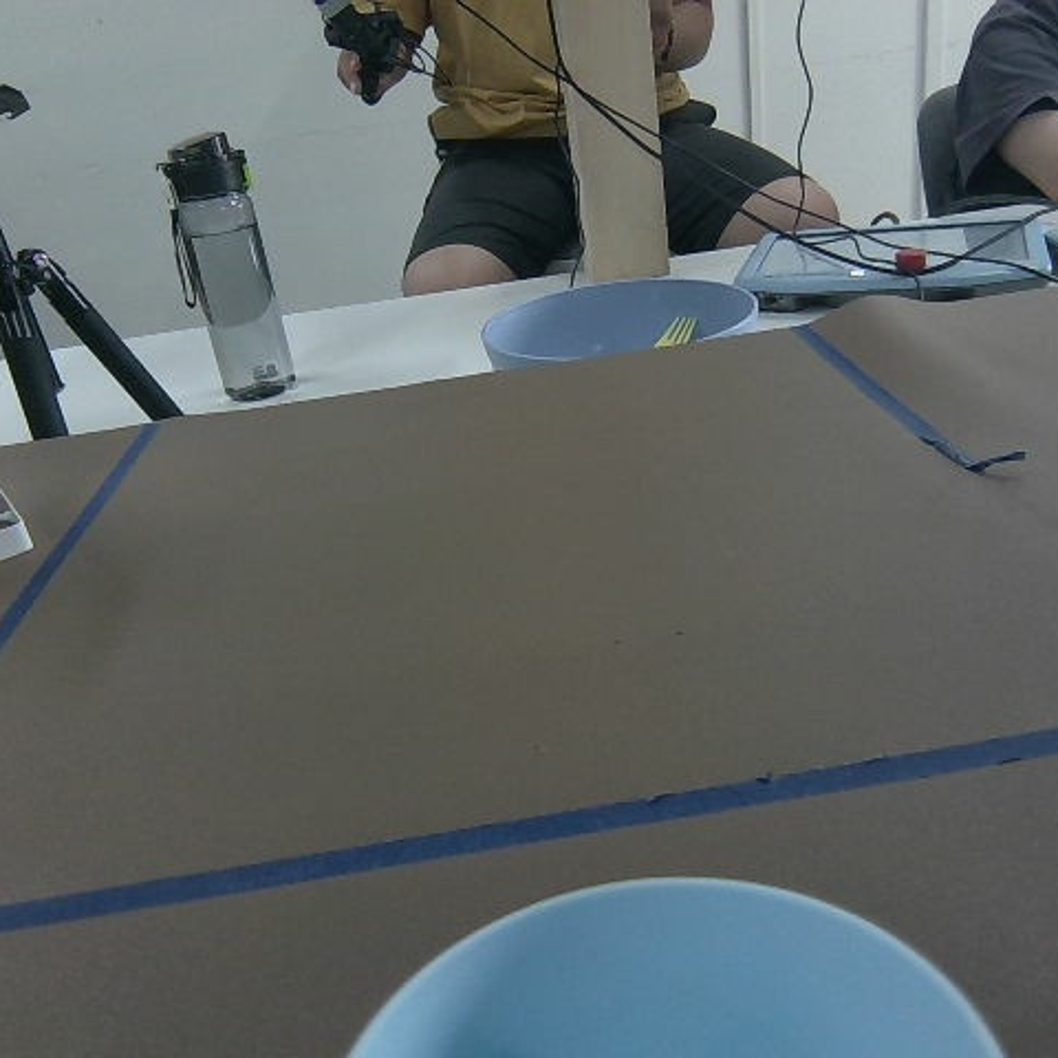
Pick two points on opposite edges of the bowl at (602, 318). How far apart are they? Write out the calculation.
Actual size ≈ 19.4 cm
Edge pixels: (484, 338), (749, 295)
Size in pixels = √((749 - 484)² + (338 - 295)²) = 268 px
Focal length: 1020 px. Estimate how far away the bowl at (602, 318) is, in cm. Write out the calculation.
Distance from the camera = focal length × actual size / size in pixels = 1020 × 19.4 / 268 = 73.8 cm
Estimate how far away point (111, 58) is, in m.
2.094
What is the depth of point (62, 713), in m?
0.357
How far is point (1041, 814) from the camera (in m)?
0.261
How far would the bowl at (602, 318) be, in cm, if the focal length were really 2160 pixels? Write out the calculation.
Distance from the camera = focal length × actual size / size in pixels = 2160 × 19.4 / 268 = 156.4 cm
